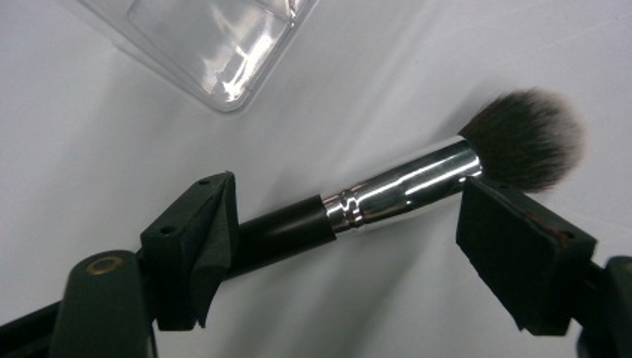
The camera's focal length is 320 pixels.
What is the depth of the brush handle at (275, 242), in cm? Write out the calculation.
Physical size ≈ 1.5 cm
Opposite edges: (265, 216), (282, 259)
Size in pixels = √((282 - 265)² + (259 - 216)²) = 46 px
Distance = focal length · physical size / size in pixels = 320 · 1.5 / 46 = 10.4 cm
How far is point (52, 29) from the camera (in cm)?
12.3
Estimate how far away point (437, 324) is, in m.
0.12
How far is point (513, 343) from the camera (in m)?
0.12
